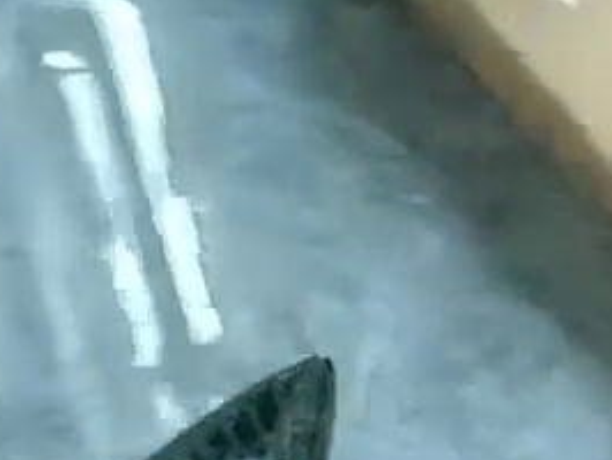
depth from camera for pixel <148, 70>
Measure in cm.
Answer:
Looks like 22.8 cm.
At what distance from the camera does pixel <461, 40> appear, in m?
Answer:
0.208 m from the camera.
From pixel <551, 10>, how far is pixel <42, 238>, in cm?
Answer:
Best guess: 12.0 cm.
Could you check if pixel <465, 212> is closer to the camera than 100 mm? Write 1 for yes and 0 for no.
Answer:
0
